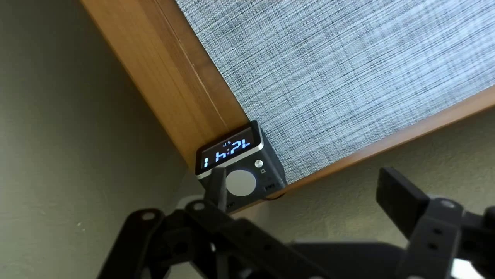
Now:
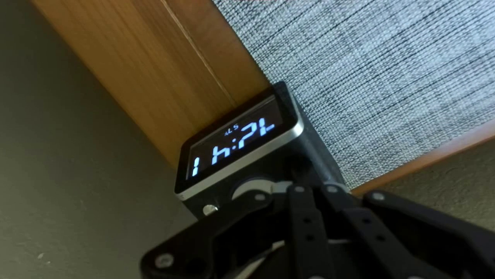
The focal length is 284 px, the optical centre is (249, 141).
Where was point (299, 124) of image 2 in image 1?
[261, 143]
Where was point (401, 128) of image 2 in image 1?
[318, 149]
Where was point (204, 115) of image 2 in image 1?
[210, 134]
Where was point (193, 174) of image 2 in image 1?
[205, 166]
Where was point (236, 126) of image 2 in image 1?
[229, 142]
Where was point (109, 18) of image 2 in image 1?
[165, 79]
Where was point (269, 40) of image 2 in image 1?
[250, 98]
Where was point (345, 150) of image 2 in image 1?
[288, 159]
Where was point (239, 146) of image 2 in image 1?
[231, 153]
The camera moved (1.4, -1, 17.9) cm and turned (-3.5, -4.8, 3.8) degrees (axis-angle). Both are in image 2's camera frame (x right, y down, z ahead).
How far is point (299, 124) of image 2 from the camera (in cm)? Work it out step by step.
Same point in image 1: (261, 143)
Lens distortion: small
Without the rotation = (261, 143) rotated by (3.5, 4.8, -3.8) degrees = (285, 124)
Parallax in x = 285 − 299 = -14 px
Pixels from centre = 285 − 249 = 36 px
Depth = (focal length × move right − pixels from centre × move ahead) / parallax = (284 × 1.4 − 36 × 17.9) / (-14) = (397.6 − 644.4) / (-14) = -246.8 / (-14) = 17.6 cm
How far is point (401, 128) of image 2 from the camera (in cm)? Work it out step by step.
Same point in image 1: (318, 149)
Lens distortion: small
Without the rotation = (318, 149) rotated by (3.5, 4.8, -3.8) degrees = (344, 126)
Parallax in x = 344 − 401 = -57 px
Pixels from centre = 344 − 249 = 95 px
Depth = (focal length × move right − pixels from centre × move ahead) / parallax = (284 × 1.4 − 95 × 17.9) / (-57) = (397.6 − 1700.5) / (-57) = -1302.9 / (-57) = 22.9 cm
